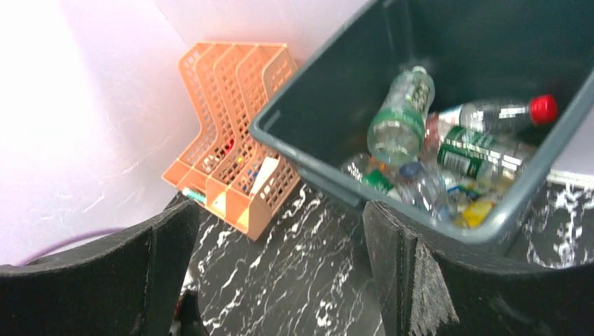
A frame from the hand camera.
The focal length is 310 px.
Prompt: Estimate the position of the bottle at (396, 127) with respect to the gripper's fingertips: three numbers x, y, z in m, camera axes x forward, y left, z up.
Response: (0.194, -0.121, 0.066)

